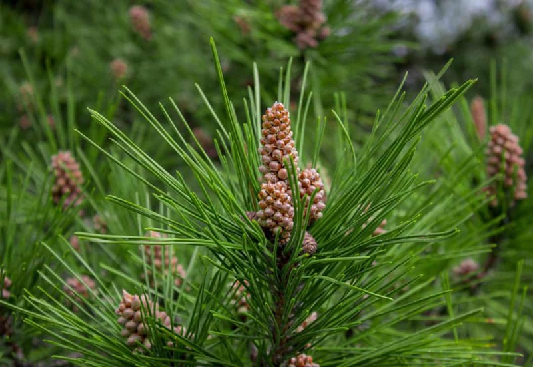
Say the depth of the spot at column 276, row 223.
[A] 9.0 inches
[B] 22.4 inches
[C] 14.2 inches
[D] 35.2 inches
C
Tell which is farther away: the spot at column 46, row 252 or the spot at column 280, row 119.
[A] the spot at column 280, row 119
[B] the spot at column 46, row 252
B
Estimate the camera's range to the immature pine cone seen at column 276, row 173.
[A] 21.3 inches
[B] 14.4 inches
B
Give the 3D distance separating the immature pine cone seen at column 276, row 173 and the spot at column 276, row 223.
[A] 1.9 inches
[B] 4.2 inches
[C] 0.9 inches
C
